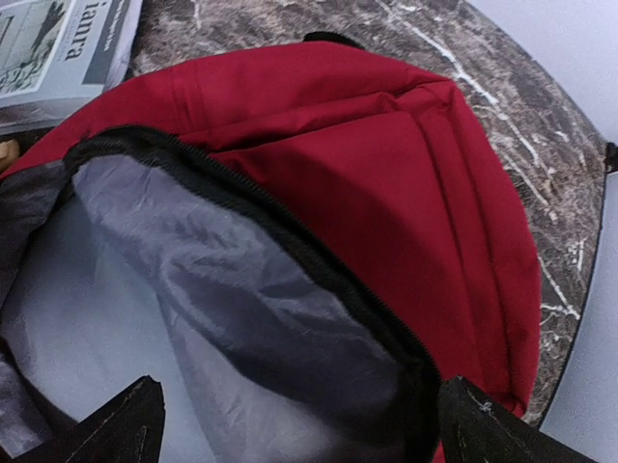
Relative to the gripper, where exactly is the bag located at <301, 245>: left/right, above/below, ahead/behind? Measure in inches. Reply in plain English.
Answer:
To get to the bag located at <301, 245>: 0.0 inches right, 1.4 inches up and 1.5 inches forward.
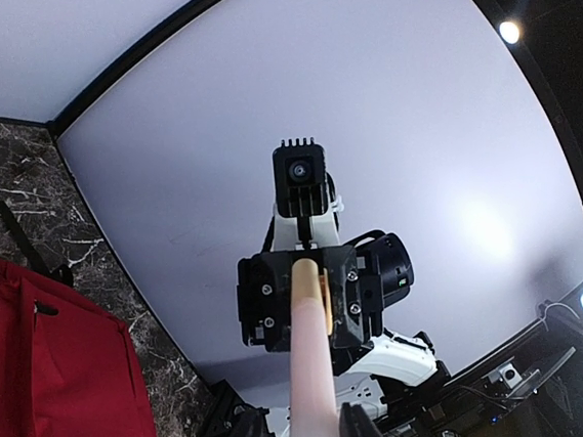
Relative to the gripper, where exactly is the red fabric located at <65, 407>: left/right, above/below, ahead/behind? Measure in inches. Reply in plain English.
Answer:
To get to the red fabric located at <65, 407>: 9.7 inches left, 7.6 inches down and 4.7 inches forward.
